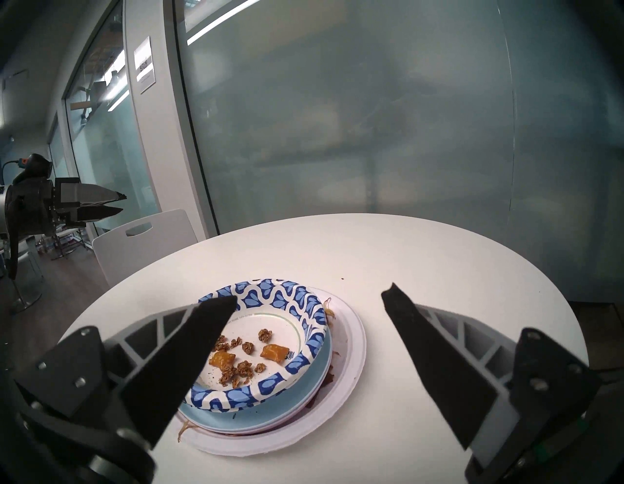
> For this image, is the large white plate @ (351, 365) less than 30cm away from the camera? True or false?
True.
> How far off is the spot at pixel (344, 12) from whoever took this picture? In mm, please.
652mm.
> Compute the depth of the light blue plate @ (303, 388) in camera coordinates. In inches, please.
7.6in.
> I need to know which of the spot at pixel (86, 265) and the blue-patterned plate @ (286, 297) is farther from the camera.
The spot at pixel (86, 265).
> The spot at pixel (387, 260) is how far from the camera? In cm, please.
47.0cm.
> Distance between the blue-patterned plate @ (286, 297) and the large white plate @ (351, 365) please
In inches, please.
4.7in.
